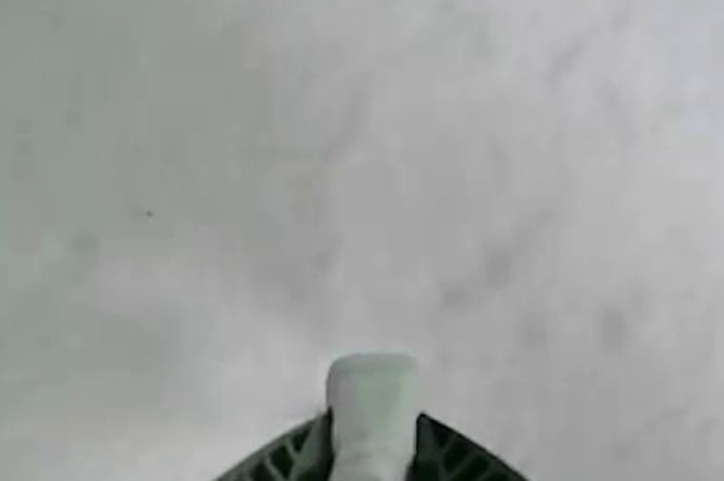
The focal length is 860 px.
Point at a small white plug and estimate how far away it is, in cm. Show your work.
Location: (371, 397)
Edge pixels: (333, 450), (413, 450)
Span in pixels = 413 - 333 = 80 px
Actual span ~ 1.2 cm
Distance from the camera = focal length * actual span / span in pixels = 860 * 1.2 / 80 = 12.9 cm
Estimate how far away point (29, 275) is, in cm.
15.2
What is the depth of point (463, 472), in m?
0.12
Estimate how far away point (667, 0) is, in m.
0.18
